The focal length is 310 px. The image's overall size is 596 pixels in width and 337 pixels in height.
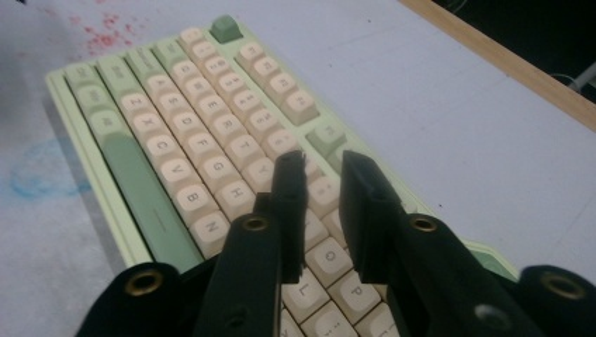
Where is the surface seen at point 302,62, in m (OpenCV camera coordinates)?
(0.005, -0.096, 0.278)

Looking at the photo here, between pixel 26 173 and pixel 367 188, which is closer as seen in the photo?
pixel 367 188

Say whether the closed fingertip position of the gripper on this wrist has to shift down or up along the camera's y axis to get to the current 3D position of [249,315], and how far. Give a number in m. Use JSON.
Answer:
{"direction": "down", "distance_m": 0.017}

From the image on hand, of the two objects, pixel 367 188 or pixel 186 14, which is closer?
pixel 367 188

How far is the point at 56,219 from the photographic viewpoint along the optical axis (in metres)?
0.162

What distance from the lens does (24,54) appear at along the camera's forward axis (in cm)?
22.8

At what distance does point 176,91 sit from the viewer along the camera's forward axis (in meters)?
0.193

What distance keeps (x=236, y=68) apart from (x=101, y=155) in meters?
0.101

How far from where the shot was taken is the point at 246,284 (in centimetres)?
5.5

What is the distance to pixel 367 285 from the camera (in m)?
0.135

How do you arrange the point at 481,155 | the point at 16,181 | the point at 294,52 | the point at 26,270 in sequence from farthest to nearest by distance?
the point at 294,52, the point at 481,155, the point at 16,181, the point at 26,270

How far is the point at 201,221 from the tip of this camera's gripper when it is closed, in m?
0.065

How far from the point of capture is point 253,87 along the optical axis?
0.203 meters

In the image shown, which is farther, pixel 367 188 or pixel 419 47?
pixel 419 47

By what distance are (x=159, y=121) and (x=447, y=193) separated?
0.639ft

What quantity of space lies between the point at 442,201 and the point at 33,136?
0.269 meters

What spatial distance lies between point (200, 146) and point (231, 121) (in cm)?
2.5

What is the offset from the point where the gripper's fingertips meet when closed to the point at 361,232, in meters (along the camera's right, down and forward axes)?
(0.008, 0.010, -0.033)

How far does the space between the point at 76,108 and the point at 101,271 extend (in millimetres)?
98

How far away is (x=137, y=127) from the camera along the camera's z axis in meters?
0.169

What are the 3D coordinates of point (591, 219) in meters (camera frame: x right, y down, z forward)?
(0.214, 0.038, 0.222)

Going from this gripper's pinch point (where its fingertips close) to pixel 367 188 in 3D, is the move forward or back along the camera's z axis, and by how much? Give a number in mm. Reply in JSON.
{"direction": "back", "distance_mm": 32}

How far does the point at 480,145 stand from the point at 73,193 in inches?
11.39

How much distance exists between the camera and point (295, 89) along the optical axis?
19.6 cm

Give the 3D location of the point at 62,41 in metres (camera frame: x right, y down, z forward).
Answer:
(-0.188, -0.102, 0.243)

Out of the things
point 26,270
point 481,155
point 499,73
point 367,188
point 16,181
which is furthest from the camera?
point 499,73

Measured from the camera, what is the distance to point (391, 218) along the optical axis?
7.6 centimetres
